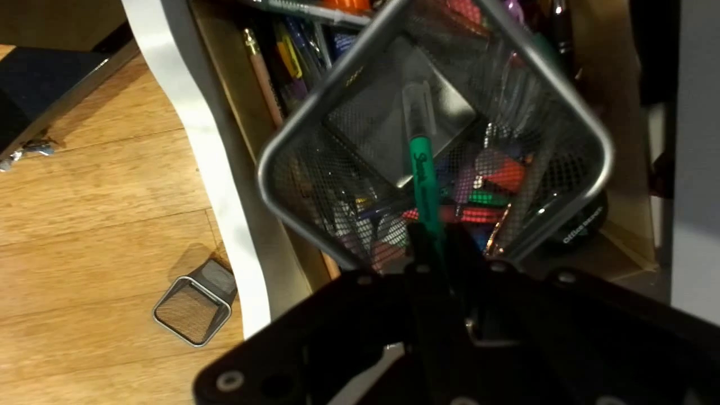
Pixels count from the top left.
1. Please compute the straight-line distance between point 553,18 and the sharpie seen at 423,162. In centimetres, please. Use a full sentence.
Point 553,18 and the sharpie seen at 423,162 are 13.5 cm apart.
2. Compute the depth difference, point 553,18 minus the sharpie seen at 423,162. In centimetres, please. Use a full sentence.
Point 553,18 is farther from the camera than the sharpie seen at 423,162 by 5.8 cm.
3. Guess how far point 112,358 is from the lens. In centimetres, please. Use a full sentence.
From the viewpoint of this photo, point 112,358 is 79.8 cm away.
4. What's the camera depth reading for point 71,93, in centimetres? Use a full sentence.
In this image, the depth of point 71,93 is roughly 53.1 cm.
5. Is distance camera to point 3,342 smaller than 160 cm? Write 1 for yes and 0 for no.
1
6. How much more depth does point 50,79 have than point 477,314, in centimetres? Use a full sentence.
Depth-wise, point 50,79 exceeds point 477,314 by 38.7 cm.
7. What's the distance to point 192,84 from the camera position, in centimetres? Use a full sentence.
The distance between the camera and point 192,84 comes out to 20.2 cm.
